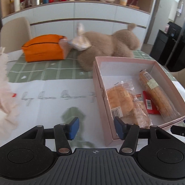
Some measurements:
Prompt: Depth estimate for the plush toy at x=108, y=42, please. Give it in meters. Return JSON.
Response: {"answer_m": 0.292}

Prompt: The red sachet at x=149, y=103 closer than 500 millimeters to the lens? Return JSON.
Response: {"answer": true}

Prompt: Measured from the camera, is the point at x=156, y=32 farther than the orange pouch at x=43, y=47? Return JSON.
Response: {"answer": true}

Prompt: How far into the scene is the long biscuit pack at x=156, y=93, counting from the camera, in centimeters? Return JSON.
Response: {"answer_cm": 23.7}

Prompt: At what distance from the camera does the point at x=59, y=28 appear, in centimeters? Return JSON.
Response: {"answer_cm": 90.5}

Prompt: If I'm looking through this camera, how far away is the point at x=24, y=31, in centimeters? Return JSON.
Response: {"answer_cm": 74.4}

